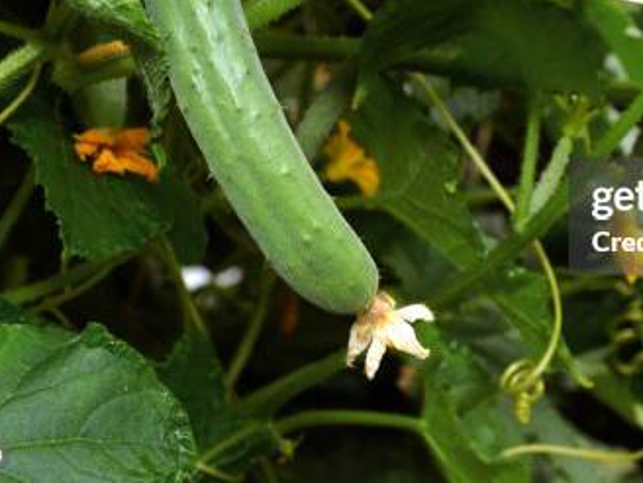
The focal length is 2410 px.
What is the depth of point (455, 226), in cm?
83.6
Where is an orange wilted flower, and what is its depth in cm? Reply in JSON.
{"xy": [116, 152], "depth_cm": 77.8}
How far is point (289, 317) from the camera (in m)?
0.973
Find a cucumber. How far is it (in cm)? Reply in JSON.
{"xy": [234, 83], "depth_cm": 65.0}
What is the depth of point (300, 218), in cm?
64.4
